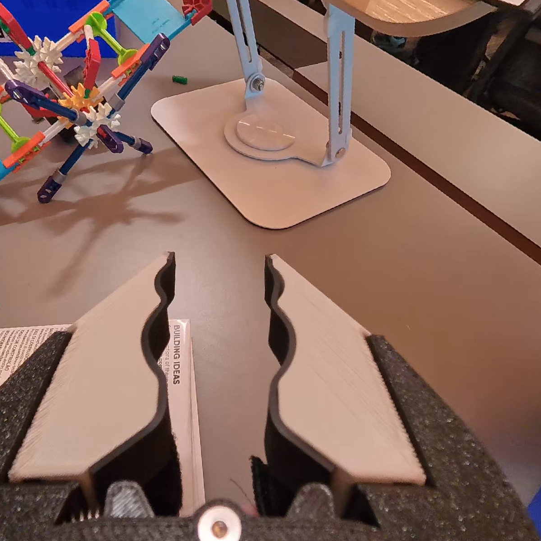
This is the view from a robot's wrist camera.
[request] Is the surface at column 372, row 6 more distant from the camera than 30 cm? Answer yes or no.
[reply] No
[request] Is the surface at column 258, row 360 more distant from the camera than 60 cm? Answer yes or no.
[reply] No
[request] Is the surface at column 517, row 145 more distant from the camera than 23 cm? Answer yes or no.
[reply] Yes
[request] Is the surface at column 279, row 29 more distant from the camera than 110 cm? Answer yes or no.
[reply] No
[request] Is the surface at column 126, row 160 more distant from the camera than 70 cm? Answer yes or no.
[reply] No
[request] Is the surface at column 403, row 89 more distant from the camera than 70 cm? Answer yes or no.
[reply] No
